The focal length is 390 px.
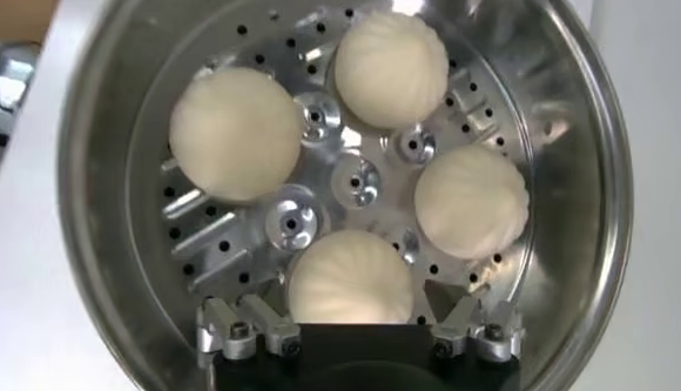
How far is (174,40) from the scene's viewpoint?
22.9 cm

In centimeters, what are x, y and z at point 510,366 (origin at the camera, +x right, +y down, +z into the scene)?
(6.3, 6.3, 14.2)

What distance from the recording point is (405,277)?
24.6cm

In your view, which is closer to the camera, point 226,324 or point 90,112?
point 226,324

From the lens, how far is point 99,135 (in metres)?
0.178

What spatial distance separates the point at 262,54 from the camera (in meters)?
0.255

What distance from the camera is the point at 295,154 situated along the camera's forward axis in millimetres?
223

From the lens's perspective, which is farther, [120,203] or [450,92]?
[450,92]

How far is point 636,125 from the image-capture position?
43.7 centimetres

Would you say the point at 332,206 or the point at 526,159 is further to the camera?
the point at 526,159

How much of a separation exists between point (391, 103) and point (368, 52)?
3.4 cm

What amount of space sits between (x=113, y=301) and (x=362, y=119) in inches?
6.85

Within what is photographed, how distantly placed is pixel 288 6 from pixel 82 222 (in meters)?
0.189

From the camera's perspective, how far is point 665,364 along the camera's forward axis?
0.458m

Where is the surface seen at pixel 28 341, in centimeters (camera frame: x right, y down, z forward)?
(-27.3, 12.7, 33.0)

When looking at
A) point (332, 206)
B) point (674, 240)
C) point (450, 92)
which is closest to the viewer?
point (332, 206)

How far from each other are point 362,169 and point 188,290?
0.132m

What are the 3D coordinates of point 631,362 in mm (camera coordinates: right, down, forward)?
(338, 194, 448)

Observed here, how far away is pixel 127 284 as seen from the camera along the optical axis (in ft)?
0.622

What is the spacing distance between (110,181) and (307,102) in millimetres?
127

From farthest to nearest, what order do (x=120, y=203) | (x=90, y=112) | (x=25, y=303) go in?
1. (x=25, y=303)
2. (x=120, y=203)
3. (x=90, y=112)

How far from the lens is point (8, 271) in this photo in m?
0.332

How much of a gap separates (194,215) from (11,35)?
1.139 meters
